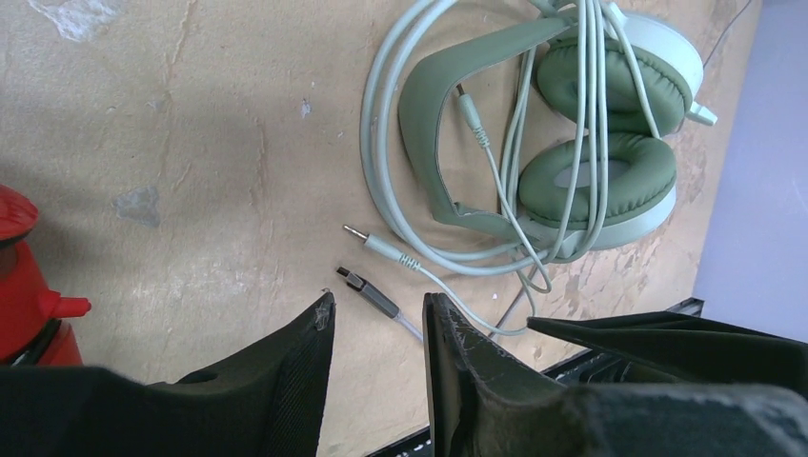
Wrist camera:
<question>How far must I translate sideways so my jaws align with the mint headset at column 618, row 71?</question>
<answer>right: 13 centimetres</answer>
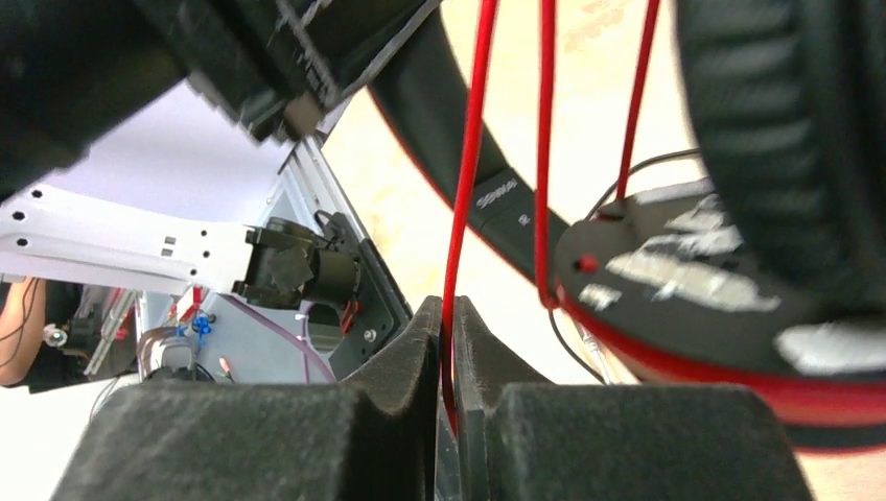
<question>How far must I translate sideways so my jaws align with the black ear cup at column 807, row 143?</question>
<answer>right: 5 centimetres</answer>
